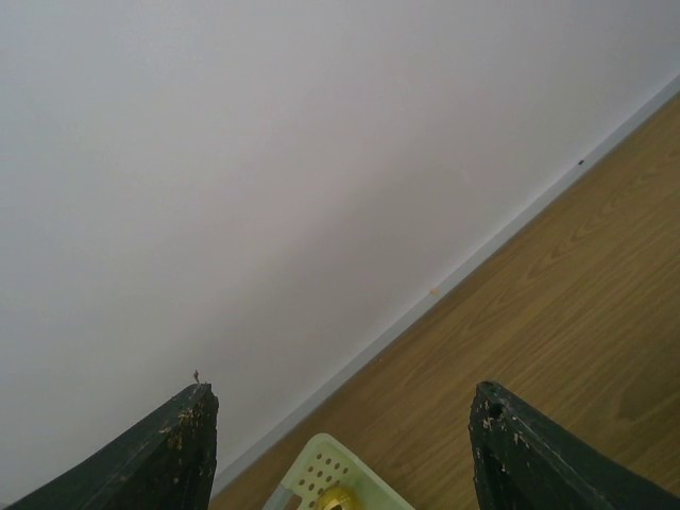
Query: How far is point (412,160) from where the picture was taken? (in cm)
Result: 46 centimetres
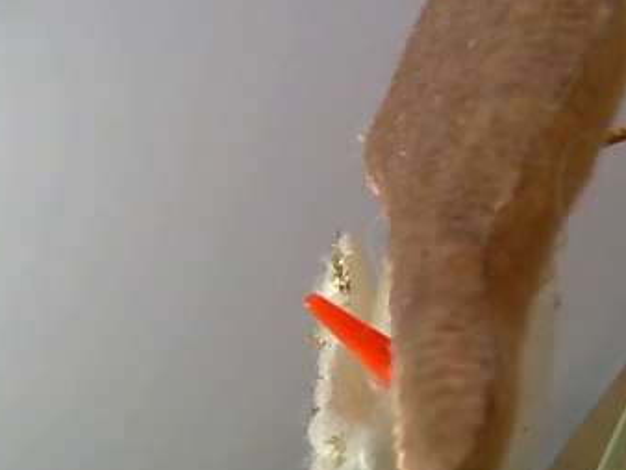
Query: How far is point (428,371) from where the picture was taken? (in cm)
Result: 6 centimetres
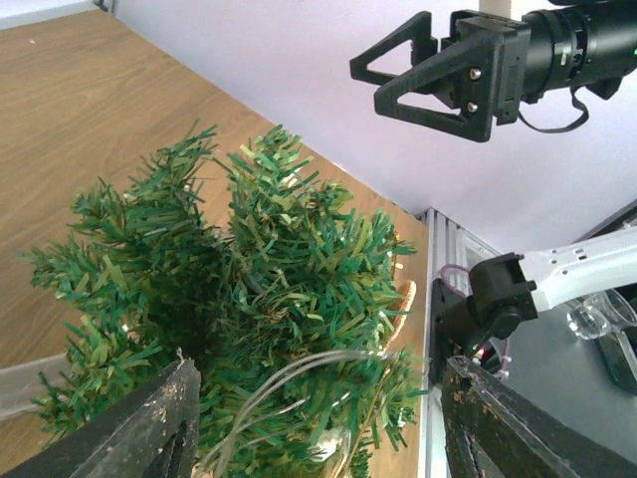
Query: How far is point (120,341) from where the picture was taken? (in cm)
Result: 15 centimetres
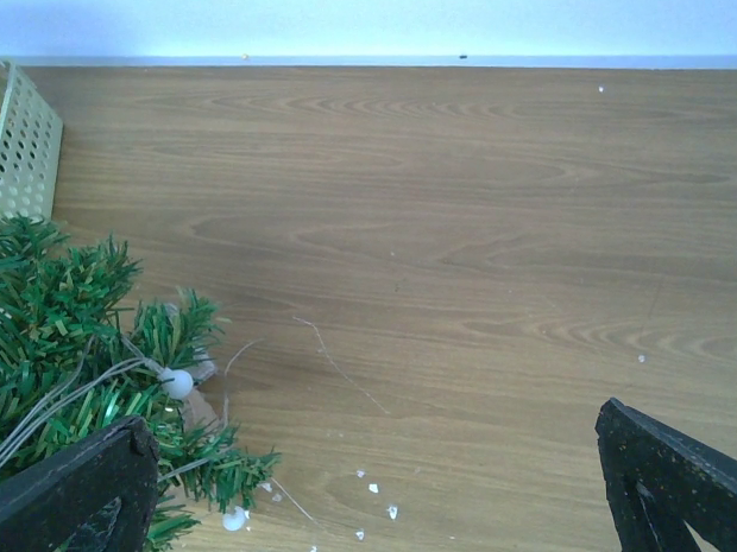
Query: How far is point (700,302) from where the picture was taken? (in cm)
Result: 36 centimetres
